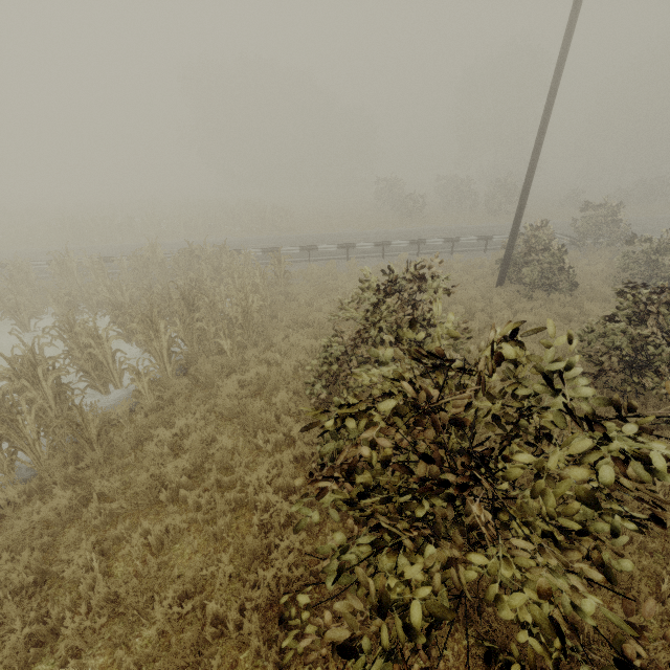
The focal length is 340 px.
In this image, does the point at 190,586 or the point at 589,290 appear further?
the point at 589,290

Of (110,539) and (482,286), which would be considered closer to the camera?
(110,539)

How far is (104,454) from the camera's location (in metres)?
6.17

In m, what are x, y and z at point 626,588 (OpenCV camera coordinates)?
(3.71, 3.23, 4.27)

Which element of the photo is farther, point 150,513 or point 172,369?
point 172,369

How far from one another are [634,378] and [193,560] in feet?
27.1

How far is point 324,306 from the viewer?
1243cm

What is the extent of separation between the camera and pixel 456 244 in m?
20.4

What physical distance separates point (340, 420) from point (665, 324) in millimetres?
7338

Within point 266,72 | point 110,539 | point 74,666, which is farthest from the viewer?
point 266,72

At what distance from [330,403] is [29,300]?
1288cm

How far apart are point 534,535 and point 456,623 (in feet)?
7.98

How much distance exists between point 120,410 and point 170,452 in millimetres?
1691

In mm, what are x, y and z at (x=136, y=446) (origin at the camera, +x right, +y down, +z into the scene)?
(-3939, 2214, 6652)

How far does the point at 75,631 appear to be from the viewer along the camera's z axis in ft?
12.4

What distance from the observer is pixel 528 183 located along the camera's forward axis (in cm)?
1156

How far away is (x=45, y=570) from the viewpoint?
4.52 m

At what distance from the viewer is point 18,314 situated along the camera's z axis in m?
11.3

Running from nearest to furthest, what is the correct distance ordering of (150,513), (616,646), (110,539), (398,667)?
(398,667) → (616,646) → (110,539) → (150,513)
